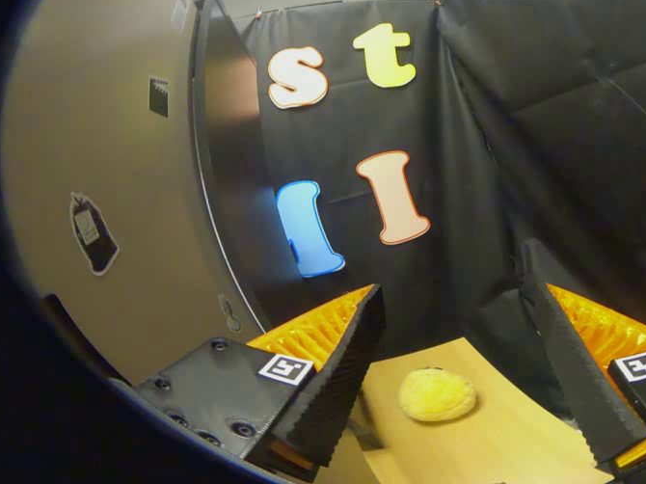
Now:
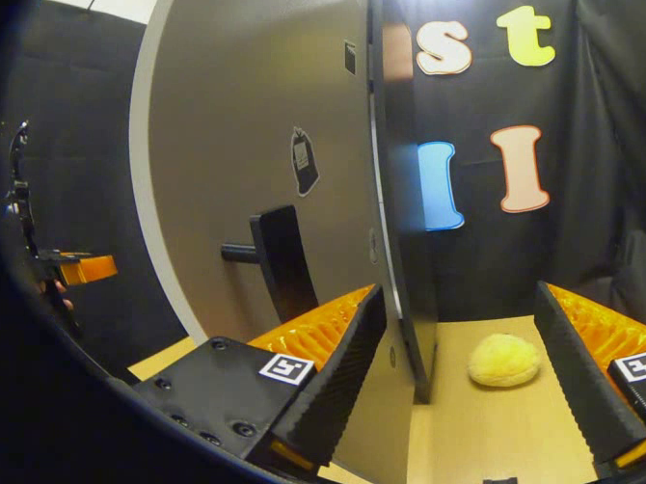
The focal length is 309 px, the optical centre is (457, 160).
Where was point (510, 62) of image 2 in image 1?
[369, 85]
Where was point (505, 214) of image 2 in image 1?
[387, 247]
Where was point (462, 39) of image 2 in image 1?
[317, 65]
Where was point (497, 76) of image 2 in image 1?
[356, 102]
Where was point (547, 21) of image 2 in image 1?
[406, 38]
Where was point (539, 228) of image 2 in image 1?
[426, 255]
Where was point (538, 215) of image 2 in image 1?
[422, 242]
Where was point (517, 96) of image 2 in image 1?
[379, 121]
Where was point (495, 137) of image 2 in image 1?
[360, 168]
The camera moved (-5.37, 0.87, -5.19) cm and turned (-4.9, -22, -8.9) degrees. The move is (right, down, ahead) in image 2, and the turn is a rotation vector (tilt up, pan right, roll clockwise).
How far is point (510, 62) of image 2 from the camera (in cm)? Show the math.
In image 1: (369, 85)
Lens distortion: too large to triangulate
Depth by eye ~ 101.4 cm
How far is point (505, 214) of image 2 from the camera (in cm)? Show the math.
In image 1: (387, 247)
Lens distortion: too large to triangulate
Depth by eye ~ 98.5 cm
